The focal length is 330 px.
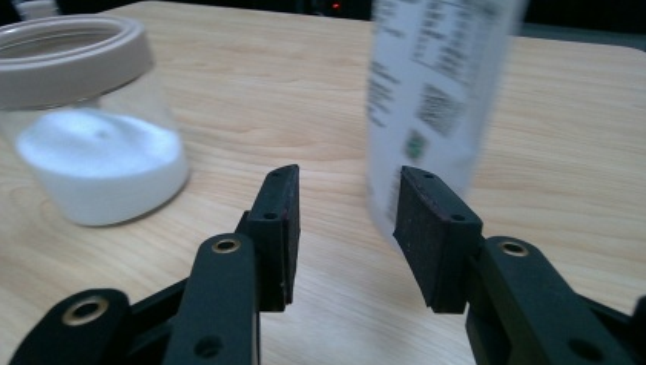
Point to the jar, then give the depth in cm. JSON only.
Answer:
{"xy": [92, 128], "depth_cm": 15.1}

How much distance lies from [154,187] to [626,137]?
1.079 feet

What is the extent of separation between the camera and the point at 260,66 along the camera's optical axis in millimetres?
369

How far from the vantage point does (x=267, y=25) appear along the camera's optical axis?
49.2cm

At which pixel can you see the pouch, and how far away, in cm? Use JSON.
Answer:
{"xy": [438, 91], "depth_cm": 12.3}

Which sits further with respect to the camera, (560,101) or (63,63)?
(560,101)

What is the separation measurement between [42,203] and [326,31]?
386 mm

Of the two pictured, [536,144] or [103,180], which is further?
[536,144]

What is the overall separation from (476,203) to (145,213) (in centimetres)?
19.5

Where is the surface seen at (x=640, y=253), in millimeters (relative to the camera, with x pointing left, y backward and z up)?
(-159, -167, -36)

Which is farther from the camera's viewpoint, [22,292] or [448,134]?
[22,292]

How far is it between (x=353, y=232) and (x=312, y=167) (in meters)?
0.06

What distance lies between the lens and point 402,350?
0.13m

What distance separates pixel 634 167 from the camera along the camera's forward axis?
0.722 feet

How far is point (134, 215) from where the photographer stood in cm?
18.5

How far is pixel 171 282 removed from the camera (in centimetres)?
15.7

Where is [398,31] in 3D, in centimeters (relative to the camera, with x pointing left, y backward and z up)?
(-3.0, -13.4, 6.1)

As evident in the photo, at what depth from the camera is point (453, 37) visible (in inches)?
4.43

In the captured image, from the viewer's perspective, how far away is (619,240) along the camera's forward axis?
17.4cm
